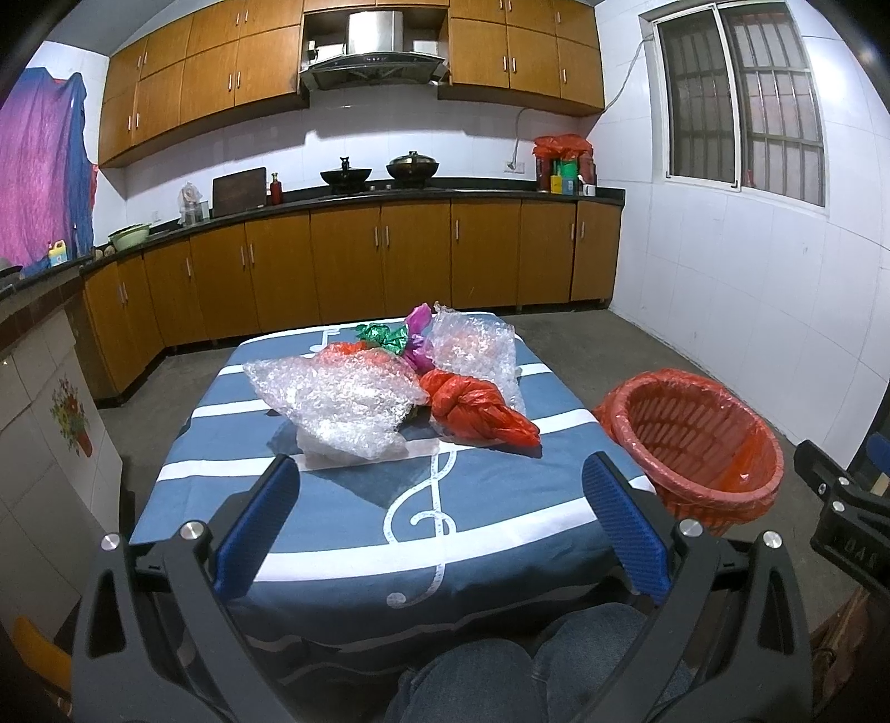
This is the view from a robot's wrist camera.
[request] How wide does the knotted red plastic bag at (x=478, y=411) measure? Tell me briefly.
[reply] Just about 6.9 centimetres.
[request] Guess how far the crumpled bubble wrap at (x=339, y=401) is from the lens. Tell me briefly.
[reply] 32.8 centimetres.
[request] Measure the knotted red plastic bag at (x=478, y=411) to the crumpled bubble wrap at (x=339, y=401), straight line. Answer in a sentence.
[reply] It's about 14.2 centimetres.
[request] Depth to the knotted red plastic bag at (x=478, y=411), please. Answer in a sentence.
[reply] The camera is 35.3 centimetres from the knotted red plastic bag at (x=478, y=411).
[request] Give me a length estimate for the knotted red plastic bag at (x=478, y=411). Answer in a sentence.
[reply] I'd guess 11.4 centimetres.
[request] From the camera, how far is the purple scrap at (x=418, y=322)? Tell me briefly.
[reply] Depth: 47.3 centimetres.
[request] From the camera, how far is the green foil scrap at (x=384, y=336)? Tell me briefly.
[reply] Roughly 45.0 centimetres from the viewpoint.
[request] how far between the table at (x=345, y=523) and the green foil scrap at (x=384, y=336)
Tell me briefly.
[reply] Looks like 25.2 centimetres.
